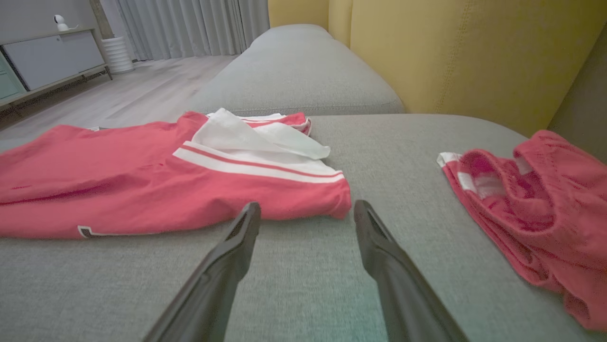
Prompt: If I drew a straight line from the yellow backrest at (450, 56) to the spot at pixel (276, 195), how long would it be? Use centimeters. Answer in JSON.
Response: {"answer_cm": 49.2}

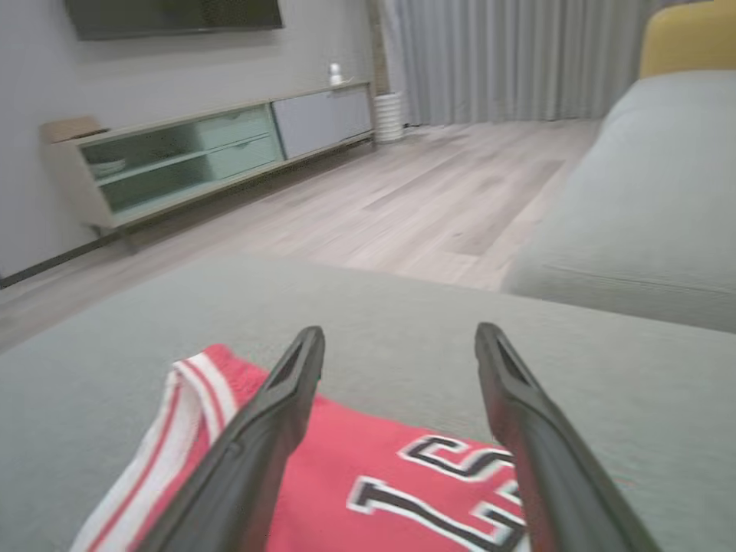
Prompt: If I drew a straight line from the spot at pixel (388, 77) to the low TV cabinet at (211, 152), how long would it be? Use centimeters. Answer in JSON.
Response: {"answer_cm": 184.0}

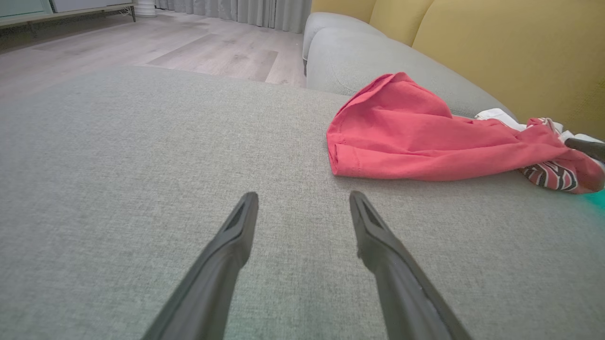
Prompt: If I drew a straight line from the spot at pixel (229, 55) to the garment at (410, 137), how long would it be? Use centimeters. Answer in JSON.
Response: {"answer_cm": 186.0}

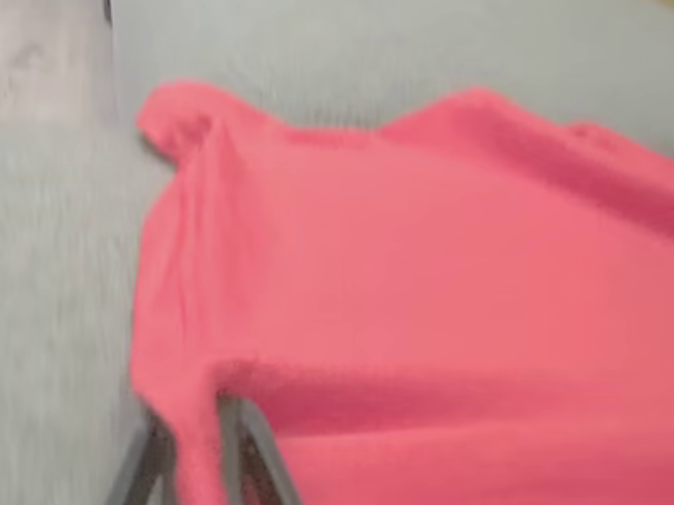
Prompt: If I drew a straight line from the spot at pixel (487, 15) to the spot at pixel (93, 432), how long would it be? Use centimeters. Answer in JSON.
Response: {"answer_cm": 54.8}

